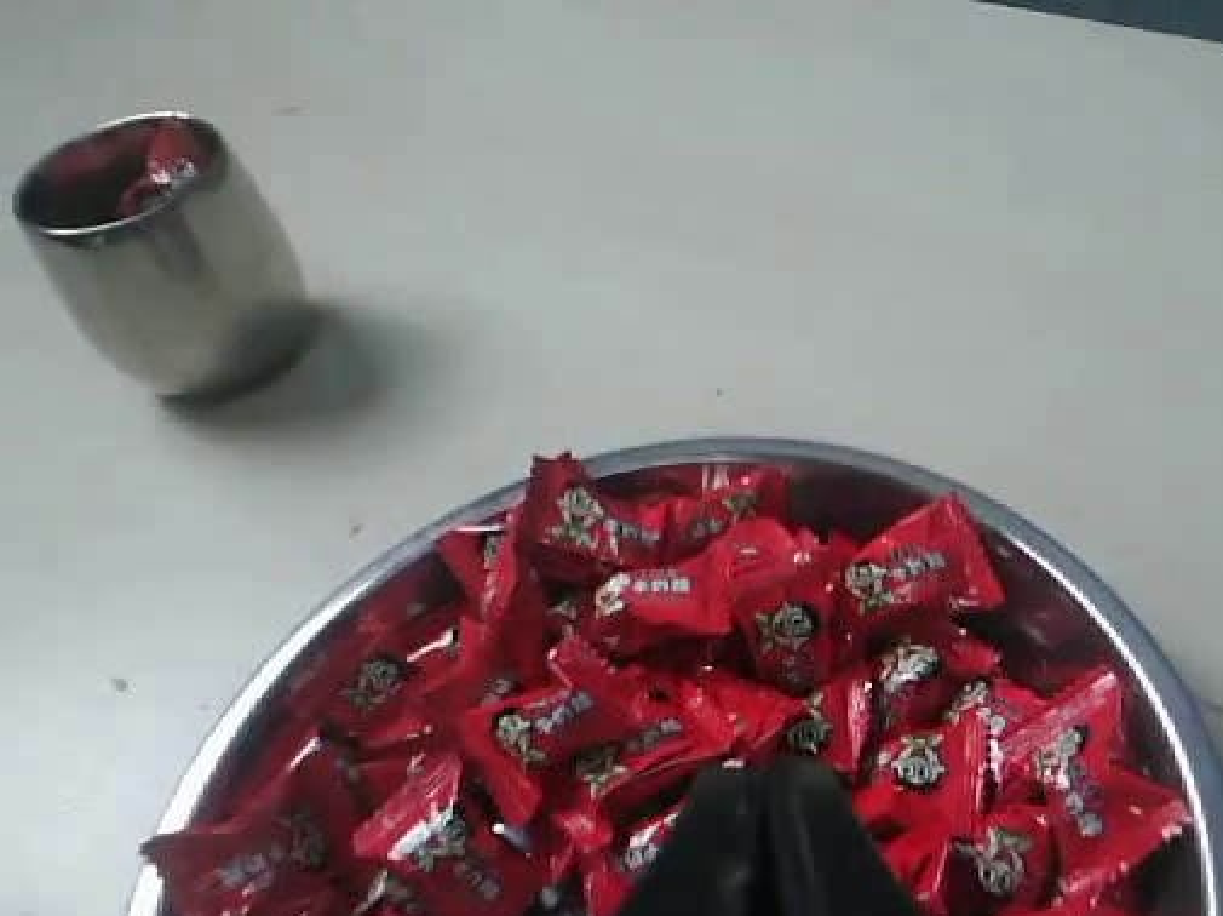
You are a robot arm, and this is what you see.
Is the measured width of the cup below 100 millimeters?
yes
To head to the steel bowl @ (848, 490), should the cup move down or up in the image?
down
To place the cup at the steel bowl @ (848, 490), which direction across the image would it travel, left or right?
right
